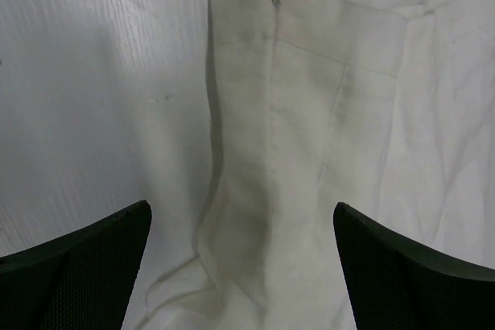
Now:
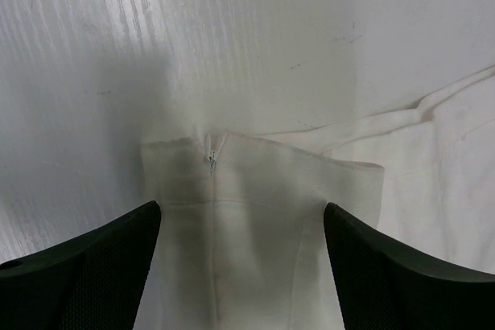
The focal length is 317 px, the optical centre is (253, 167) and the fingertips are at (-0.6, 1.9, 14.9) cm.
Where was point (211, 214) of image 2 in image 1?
[272, 50]
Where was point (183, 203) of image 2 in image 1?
[248, 38]
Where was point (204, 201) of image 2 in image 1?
[267, 37]
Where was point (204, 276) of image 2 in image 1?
[262, 106]
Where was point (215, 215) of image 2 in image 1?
[274, 52]
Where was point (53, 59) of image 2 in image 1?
out of view
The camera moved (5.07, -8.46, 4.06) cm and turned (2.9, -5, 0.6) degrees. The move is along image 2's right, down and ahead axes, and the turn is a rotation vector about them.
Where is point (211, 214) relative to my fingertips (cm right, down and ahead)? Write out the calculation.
In image 1: (272, 50)
Lens distortion: small
Without the rotation = (272, 50) rotated by (-2.9, 5, -0.6) degrees = (298, 67)
Shift in y = 67 − 214 = -147 px
Pixels from centre = 67 − 167 = -100 px
Depth = (focal length × move down − pixels from centre × move ahead) ÷ shift = (317 × (-8.46) − (-100) × 4.06) ÷ (-147) = (-2681.82 − (-406)) ÷ (-147) = -2275.82 ÷ (-147) = 15.5 cm
Right of the camera = (x − centre x) × depth ÷ focal length = (211 − 253) × 15.5 ÷ 317 = -2.1 cm
Down from the camera = (y − centre y) × depth ÷ focal length = (214 − 167) × 15.5 ÷ 317 = 2.3 cm
From the fingertips = (right, down, depth) − fingertips = (-2.1, 2.3, 15.5) − (-0.6, 1.9, 14.9) = (-1.5, 0.4, 0.6) cm
Between the fingers? yes
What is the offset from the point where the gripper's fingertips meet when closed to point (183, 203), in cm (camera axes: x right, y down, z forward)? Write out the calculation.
In image 1: (248, 38)
Lens distortion: small
Without the rotation = (248, 38) rotated by (-2.9, 5, -0.6) degrees = (274, 56)
Shift in y = 56 − 203 = -147 px
Pixels from centre = 56 − 167 = -111 px
Depth = (focal length × move down − pixels from centre × move ahead) ÷ shift = (317 × (-8.46) − (-111) × 4.06) ÷ (-147) = (-2681.82 − (-450.66)) ÷ (-147) = -2231.16 ÷ (-147) = 15.2 cm
Right of the camera = (x − centre x) × depth ÷ focal length = (183 − 253) × 15.2 ÷ 317 = -3.4 cm
Down from the camera = (y − centre y) × depth ÷ focal length = (203 − 167) × 15.2 ÷ 317 = 1.7 cm
From the fingertips = (right, down, depth) − fingertips = (-3.4, 1.7, 15.2) − (-0.6, 1.9, 14.9) = (-2.8, -0.2, 0.3) cm
Between the fingers? maybe
